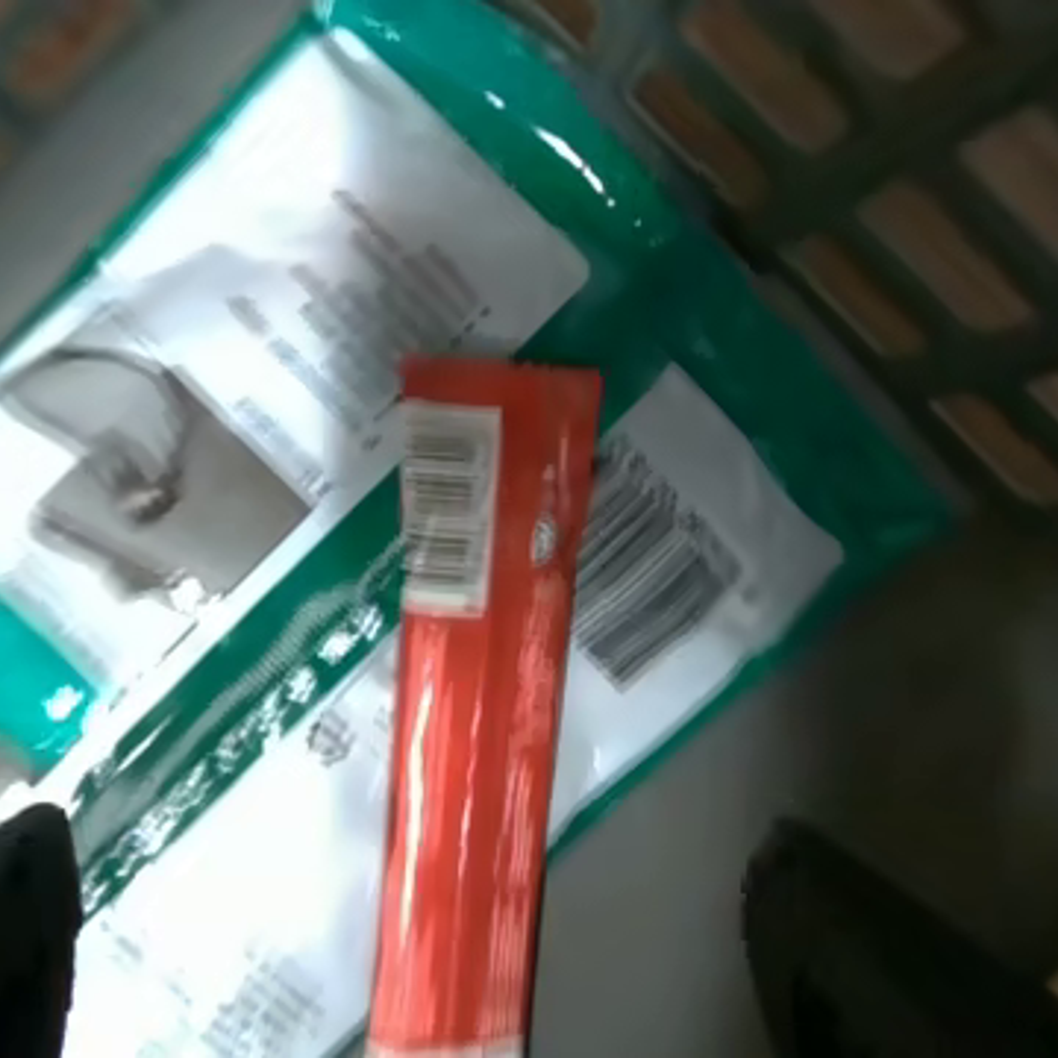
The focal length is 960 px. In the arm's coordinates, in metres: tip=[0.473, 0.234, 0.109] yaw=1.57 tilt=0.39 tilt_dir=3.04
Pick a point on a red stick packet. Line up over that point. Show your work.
Red stick packet: pixel (477, 706)
Going straight down, the gripper lands at: (402, 706)
Error right in the image ~ 0.013 m
Error up in the image ~ 0.000 m
Image right, in the arm's axes = (cos(yaw), sin(yaw)) = (cos(1.57), sin(1.57)) = (0.001, 1.000)
Image up, in the arm's axes = (-sin(yaw), cos(yaw)) = (-1.000, 0.001)
Move = error right * image right + error up * image up = 0.013 * (0.001, 1.000) + 0.000 * (-1.000, 0.001) = (0.000, 0.013) m
Target = tip + move = (0.473, 0.234) + (0.000, 0.013) = (0.473, 0.247) m
Length of the move = sqrt(0.000**2 + 0.013**2) = 0.013 m
Lined up to begin with (within 0.02 m)? 0.013 < 0.02, so yes
